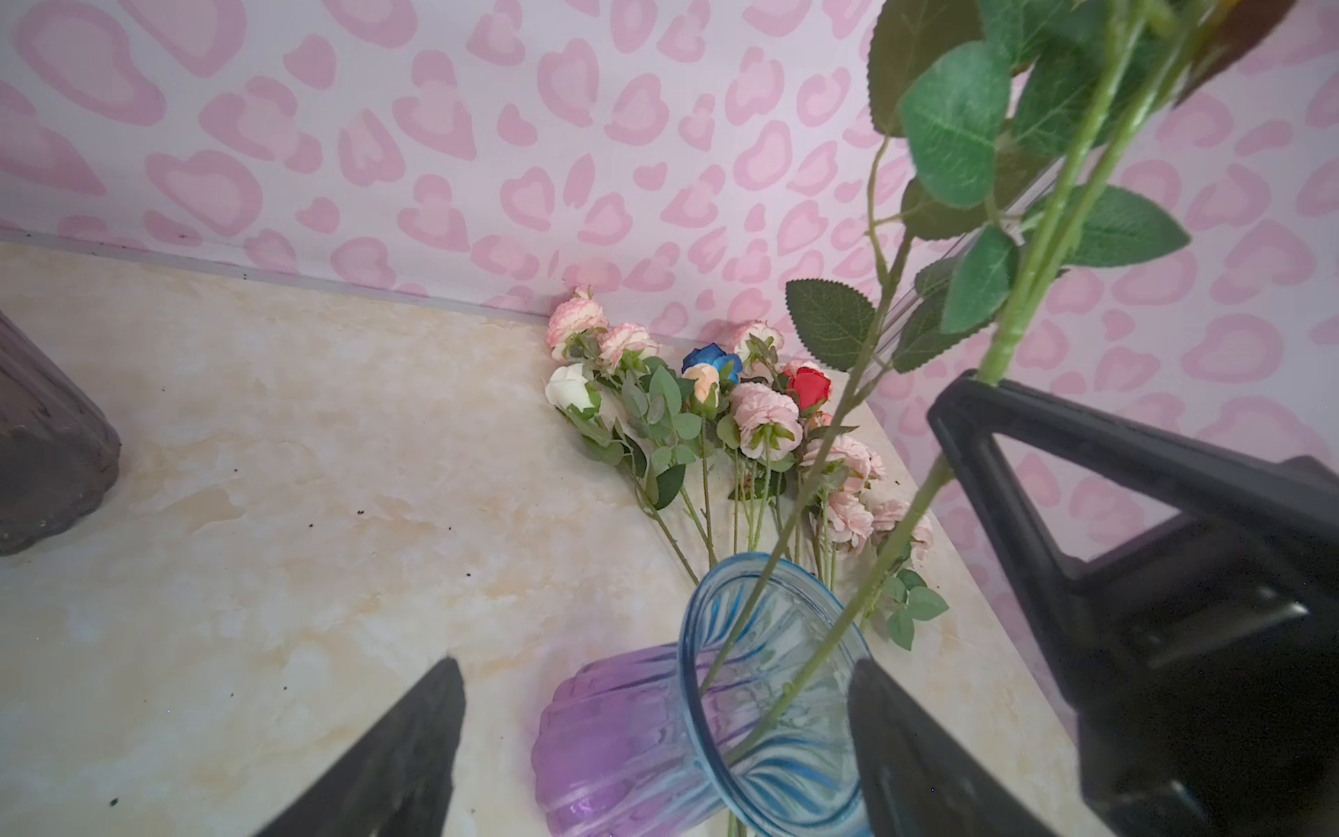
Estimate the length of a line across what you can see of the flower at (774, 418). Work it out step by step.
Real size ≈ 6.8 cm
Opposite edges: (738, 426), (798, 414)
Apparent size = sqrt((798 - 738)^2 + (426 - 414)^2) = 61 px
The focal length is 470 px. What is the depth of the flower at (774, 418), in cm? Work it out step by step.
Depth = focal length * real size / apparent size = 470 * 6.8 / 61 = 52.4 cm
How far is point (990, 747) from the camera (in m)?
0.50
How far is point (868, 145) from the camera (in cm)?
55.5
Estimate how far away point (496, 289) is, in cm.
55.8
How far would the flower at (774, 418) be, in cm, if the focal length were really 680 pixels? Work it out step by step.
Depth = focal length * real size / apparent size = 680 * 6.8 / 61 = 75.8 cm
